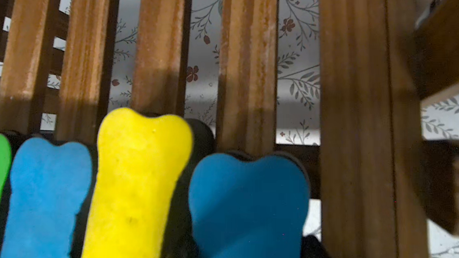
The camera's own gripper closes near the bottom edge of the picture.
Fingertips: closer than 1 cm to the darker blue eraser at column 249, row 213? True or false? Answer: False
